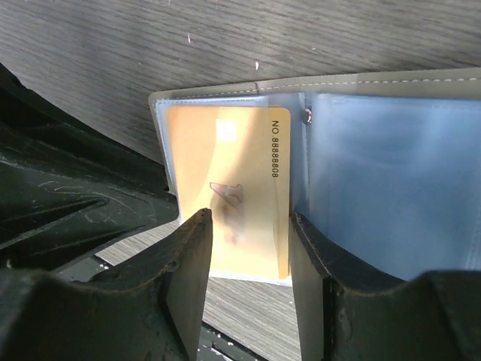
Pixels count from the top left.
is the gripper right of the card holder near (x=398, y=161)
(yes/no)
no
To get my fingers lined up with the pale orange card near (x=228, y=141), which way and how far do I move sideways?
left by 9 mm
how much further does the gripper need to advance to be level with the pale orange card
approximately 20 mm
